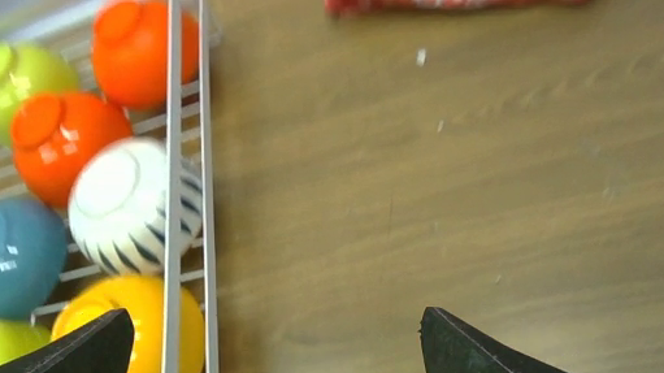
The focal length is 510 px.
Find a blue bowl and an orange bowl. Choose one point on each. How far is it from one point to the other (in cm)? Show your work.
Blue bowl: at (3, 252), depth ~ 39.8 cm
Orange bowl: at (59, 129), depth ~ 41.5 cm
Gap across the image ~ 10.7 cm
Depth gap = 41.5 - 39.8 = 1.7 cm
Total distance = sqrt(gap across the image**2 + depth gap**2) = sqrt(10.7**2 + 1.7**2) = 10.8 cm
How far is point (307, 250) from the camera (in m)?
0.406
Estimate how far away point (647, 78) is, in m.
0.361
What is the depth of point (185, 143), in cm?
49.7
